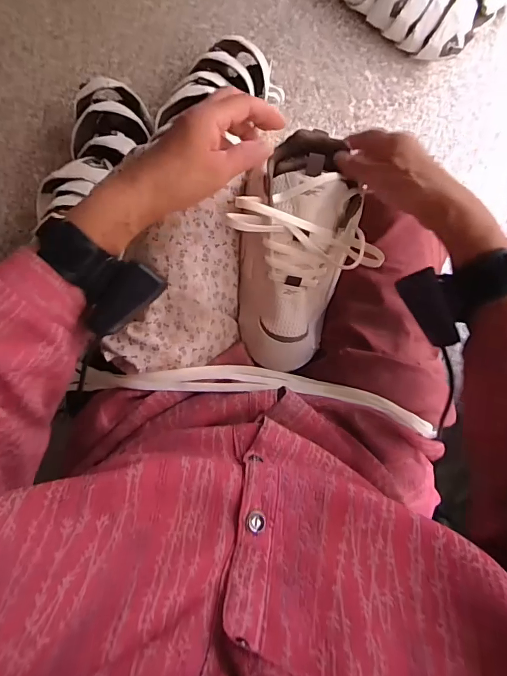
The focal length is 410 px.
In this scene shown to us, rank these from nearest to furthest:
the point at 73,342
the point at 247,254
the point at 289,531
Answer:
the point at 289,531 → the point at 73,342 → the point at 247,254

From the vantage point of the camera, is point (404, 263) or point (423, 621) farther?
point (404, 263)

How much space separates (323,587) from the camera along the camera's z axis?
0.234m

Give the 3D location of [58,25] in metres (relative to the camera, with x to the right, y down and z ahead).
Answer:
(-0.409, -0.657, 0.853)

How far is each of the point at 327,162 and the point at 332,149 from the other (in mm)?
14

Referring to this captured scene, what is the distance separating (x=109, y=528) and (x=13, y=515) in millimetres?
54

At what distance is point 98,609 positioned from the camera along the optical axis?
0.207m

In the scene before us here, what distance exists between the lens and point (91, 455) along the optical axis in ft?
1.293

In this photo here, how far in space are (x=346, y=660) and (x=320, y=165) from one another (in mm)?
379

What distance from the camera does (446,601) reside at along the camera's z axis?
22.4 cm

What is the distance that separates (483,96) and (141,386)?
1.024m

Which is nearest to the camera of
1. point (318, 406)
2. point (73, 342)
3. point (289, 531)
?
point (289, 531)

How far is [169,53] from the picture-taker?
0.881m

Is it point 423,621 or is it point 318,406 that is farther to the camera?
point 318,406

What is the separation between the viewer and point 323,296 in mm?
437

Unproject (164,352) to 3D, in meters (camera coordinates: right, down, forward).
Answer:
(-0.086, 0.014, 0.393)

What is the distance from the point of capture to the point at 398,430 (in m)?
0.414

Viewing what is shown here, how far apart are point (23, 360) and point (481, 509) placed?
13.62 inches

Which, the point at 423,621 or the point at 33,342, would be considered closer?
the point at 423,621

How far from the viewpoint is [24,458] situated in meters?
0.320

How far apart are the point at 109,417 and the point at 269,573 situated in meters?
0.225

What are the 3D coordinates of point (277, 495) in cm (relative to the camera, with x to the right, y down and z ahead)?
(1.5, 10.1, 26.1)

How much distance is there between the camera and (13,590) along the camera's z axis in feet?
0.659
